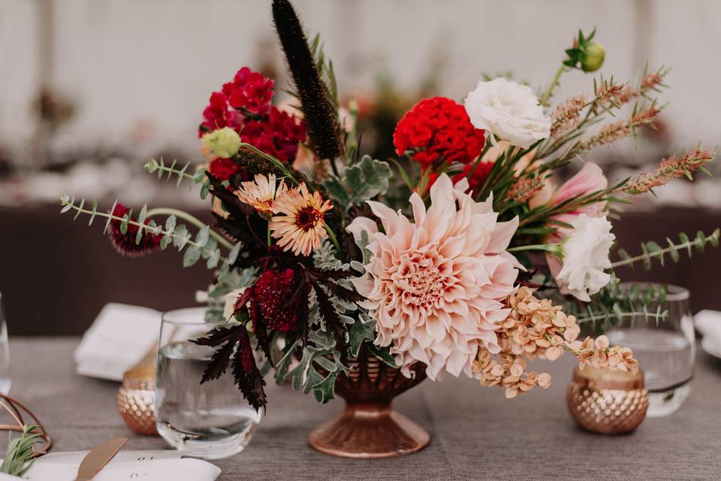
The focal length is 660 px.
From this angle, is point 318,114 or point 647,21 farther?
point 647,21

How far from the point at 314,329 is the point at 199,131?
0.79ft

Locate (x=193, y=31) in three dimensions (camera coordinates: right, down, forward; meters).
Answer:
(-1.22, -1.52, 4.83)

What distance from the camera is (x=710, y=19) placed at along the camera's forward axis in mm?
4773

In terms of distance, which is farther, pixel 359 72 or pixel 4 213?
pixel 359 72

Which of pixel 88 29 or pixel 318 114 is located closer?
pixel 318 114

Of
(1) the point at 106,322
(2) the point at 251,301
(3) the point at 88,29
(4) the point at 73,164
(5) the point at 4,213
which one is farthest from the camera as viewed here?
(3) the point at 88,29

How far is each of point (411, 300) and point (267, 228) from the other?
6.2 inches

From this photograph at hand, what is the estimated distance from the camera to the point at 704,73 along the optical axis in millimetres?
4789

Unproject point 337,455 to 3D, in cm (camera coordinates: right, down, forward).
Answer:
(-2, 23, 71)

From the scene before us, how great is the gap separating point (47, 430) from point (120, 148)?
405 cm

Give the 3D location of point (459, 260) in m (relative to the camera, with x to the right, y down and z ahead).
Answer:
(0.09, 0.02, 0.59)

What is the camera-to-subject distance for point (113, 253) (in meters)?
1.83

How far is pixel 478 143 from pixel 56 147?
14.8ft

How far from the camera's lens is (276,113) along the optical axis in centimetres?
67

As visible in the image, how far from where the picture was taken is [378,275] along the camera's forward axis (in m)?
0.60

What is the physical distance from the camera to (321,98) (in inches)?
25.0

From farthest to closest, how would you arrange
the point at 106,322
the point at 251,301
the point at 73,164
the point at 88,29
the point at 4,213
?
the point at 88,29
the point at 73,164
the point at 4,213
the point at 106,322
the point at 251,301

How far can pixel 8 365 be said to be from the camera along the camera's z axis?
2.68 feet

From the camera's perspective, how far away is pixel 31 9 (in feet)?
15.3

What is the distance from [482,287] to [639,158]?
11.7 feet

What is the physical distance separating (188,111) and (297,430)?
4.39 meters

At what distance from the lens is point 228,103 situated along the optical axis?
66 cm
